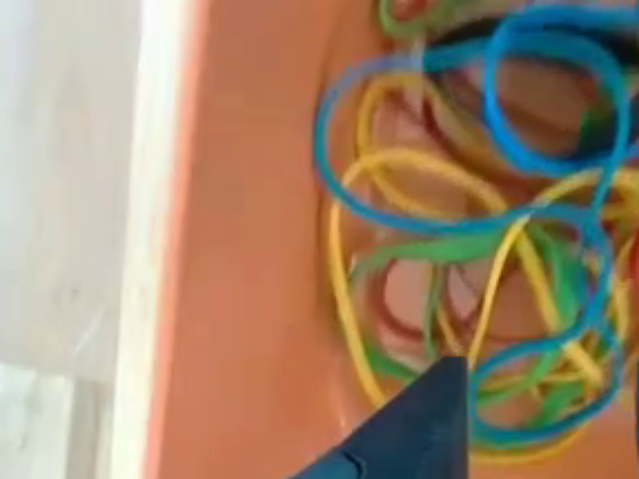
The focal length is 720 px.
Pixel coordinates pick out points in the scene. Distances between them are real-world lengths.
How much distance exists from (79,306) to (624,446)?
6.38 inches

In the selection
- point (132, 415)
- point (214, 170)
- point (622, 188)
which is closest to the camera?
point (214, 170)

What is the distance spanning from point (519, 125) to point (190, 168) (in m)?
0.09

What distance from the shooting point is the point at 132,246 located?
219mm

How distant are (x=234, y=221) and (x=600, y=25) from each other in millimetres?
88

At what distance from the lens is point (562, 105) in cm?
17.3

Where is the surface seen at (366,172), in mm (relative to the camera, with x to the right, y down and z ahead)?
(13, -17, 191)

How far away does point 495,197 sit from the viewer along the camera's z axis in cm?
18.2

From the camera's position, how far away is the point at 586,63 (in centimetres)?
15.3

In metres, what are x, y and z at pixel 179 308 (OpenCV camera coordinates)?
(-0.024, 0.012, 0.133)

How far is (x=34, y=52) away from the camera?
0.703ft

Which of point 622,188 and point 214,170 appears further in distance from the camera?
point 622,188

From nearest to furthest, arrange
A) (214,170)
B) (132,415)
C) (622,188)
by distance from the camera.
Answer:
1. (214,170)
2. (622,188)
3. (132,415)

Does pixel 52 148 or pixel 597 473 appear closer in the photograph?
pixel 597 473

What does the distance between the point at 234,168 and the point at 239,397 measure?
0.05m

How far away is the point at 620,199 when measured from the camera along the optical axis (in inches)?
6.52

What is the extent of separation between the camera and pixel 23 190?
0.22 m

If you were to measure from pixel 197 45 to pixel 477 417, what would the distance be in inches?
4.95

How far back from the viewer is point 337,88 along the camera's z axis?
0.17 metres

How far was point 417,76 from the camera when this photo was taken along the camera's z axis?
18.2 centimetres

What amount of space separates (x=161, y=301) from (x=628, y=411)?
0.419 ft

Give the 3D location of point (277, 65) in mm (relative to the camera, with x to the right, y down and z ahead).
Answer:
(-7, -33, 144)
